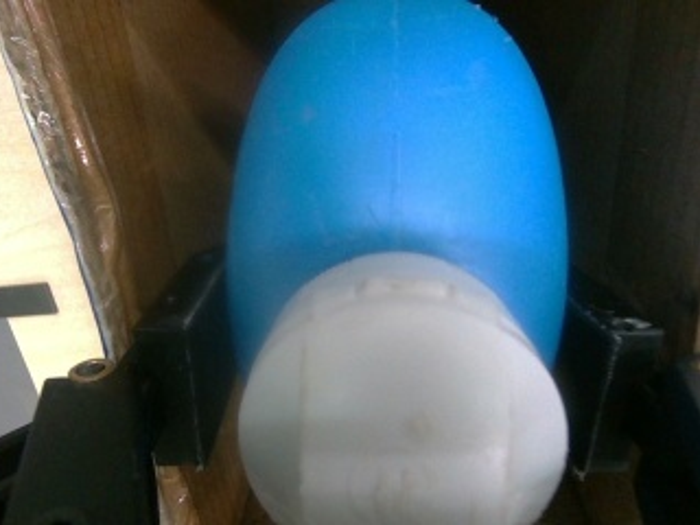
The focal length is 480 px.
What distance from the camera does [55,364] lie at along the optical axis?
0.974 feet

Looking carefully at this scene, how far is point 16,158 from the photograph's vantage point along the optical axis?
246mm

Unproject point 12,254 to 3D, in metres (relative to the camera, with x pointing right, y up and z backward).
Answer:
(-0.200, 0.004, -0.269)

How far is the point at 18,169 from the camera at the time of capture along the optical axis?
0.817 feet

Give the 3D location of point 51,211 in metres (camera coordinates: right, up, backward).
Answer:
(-0.167, 0.029, -0.256)

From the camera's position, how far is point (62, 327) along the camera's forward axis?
285 mm

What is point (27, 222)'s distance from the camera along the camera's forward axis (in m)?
0.260

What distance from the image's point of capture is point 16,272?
27.4 centimetres

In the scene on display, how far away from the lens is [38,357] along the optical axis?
0.973 ft

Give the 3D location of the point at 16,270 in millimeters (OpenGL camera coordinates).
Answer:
(-200, -5, -273)

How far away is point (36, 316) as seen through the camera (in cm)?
28.4

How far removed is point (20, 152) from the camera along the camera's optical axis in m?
0.245
